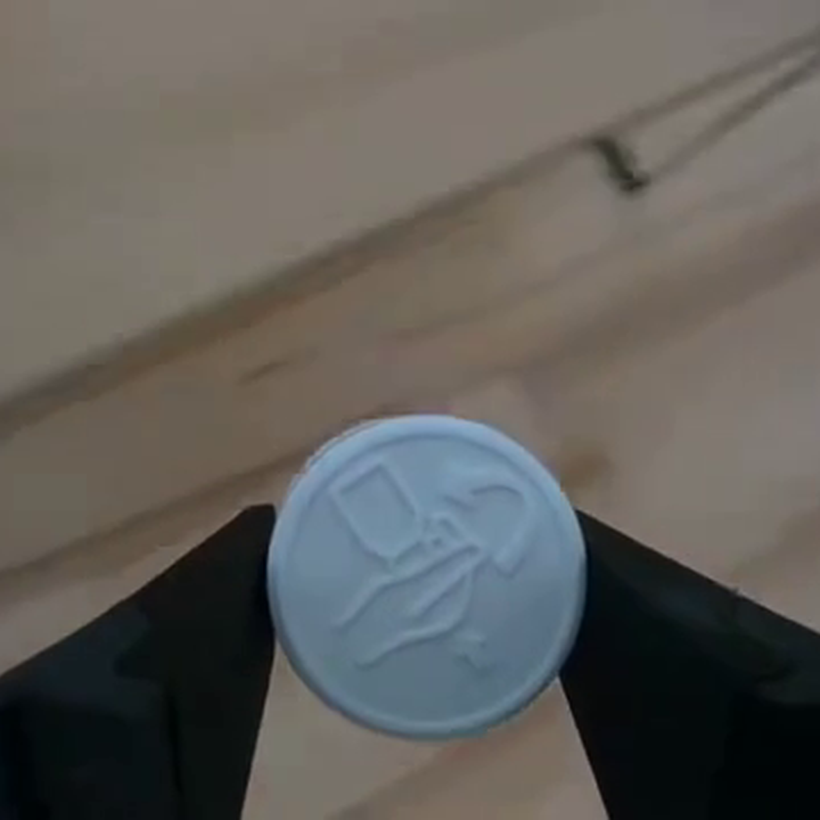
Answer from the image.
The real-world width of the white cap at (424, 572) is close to 3.7 cm.
